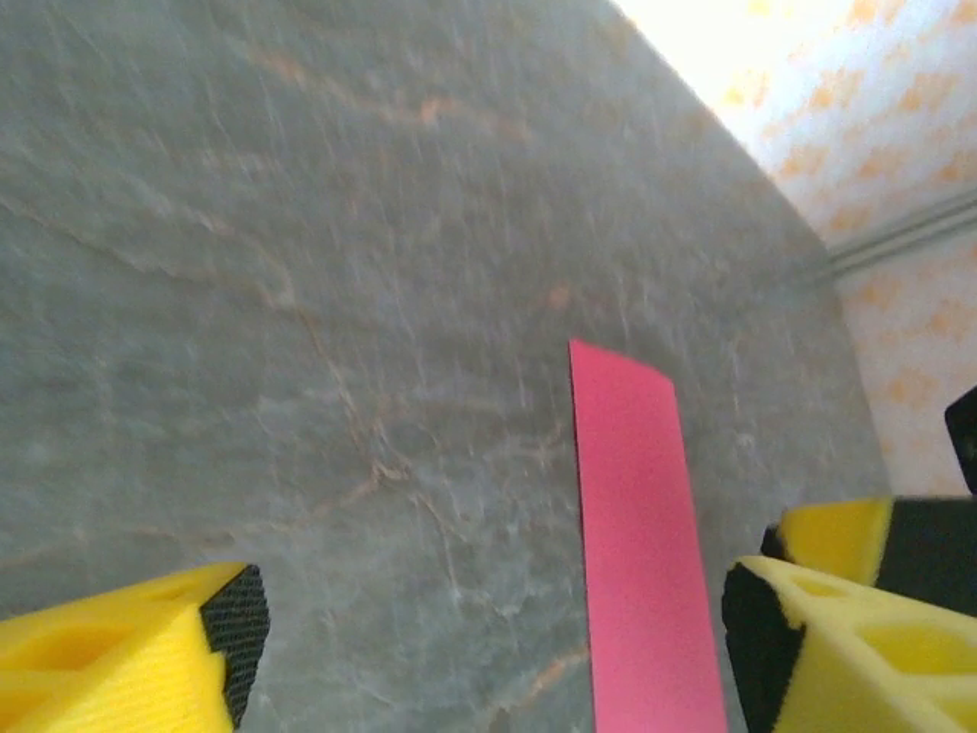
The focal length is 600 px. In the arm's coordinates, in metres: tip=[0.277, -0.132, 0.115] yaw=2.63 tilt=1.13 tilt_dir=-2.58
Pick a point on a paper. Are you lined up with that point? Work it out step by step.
Paper: pixel (641, 535)
Where the gripper would land if it went straight down: (220, 622)
Offset right in the picture ≈ 0.204 m
Offset up in the picture ≈ 0.051 m
Picture right, in the arm's axes = (cos(yaw), sin(yaw)) = (cos(2.63), sin(2.63)) = (-0.872, 0.490)
Picture up, in the arm's axes = (-sin(yaw), cos(yaw)) = (-0.490, -0.872)
Move = offset right × picture right + offset up × picture up = 0.204 × (-0.872, 0.490) + 0.051 × (-0.490, -0.872) = (-0.203, 0.055) m
New position = tip + move = (0.277, -0.132) + (-0.203, 0.055) = (0.074, -0.077) m
Length of the move = √((-0.203)² + 0.055²) = 0.210 m
Lined up (within 0.02 m)? 0.210 ≥ 0.02, so no
